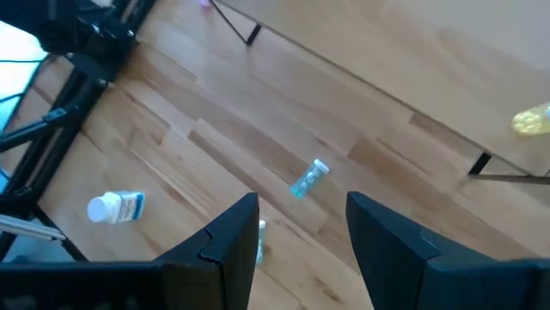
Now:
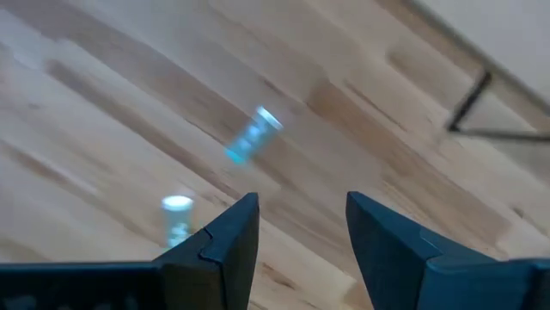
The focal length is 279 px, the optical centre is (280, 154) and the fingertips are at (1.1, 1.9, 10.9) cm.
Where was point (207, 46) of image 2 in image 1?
[282, 118]
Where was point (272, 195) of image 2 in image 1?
[322, 221]
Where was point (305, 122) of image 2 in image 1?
[348, 168]
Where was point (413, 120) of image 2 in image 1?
[437, 166]
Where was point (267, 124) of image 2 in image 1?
[318, 169]
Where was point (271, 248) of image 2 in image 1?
[322, 265]
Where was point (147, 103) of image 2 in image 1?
[242, 156]
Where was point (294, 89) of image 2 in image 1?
[339, 145]
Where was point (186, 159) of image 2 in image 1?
[264, 194]
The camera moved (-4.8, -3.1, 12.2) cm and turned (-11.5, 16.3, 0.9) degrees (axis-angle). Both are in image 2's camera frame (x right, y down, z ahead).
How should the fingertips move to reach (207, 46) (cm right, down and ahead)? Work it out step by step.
Match in image 1: (282, 118)
Lens distortion: small, but the parallax is too slight for a reliable depth
Depth: about 29.5 cm
Right of the camera: about -7.8 cm
Down from the camera: about -11.6 cm
Offset = (right, down, depth) - fingertips = (-7.8, -11.6, 29.5) - (1.1, 1.9, 10.9) = (-8.9, -13.5, 18.6) cm
Between the fingers? no
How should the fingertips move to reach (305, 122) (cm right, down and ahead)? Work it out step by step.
Match in image 1: (348, 168)
Lens distortion: small
Without the rotation = (348, 168) rotated by (11.5, -16.3, -0.9) degrees = (267, 111)
Shift in x = 267 - 305 = -38 px
Pixels from centre = 267 - 280 = -13 px
Depth = (focal length * move right - pixels from centre * move ahead) / shift = (279 * (-4.8) - (-13) * 12.2) / (-38) = (-1339.2 - (-158.6)) / (-38) = -1180.6 / (-38) = 31.1 cm
Right of the camera = (x - centre x) * depth / focal length = (305 - 280) * 31.1 / 279 = 2.8 cm
Down from the camera = (y - centre y) * depth / focal length = (122 - 154) * 31.1 / 279 = -3.6 cm
Offset = (right, down, depth) - fingertips = (2.8, -3.6, 31.1) - (1.1, 1.9, 10.9) = (1.7, -5.5, 20.2) cm
Between the fingers? no
